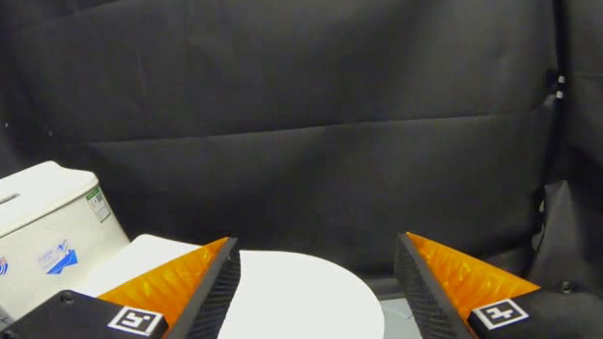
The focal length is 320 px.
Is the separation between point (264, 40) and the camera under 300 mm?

no

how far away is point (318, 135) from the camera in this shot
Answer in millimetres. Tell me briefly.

703 mm, roughly.

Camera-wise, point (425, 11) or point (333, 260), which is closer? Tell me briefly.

Should be point (425, 11).

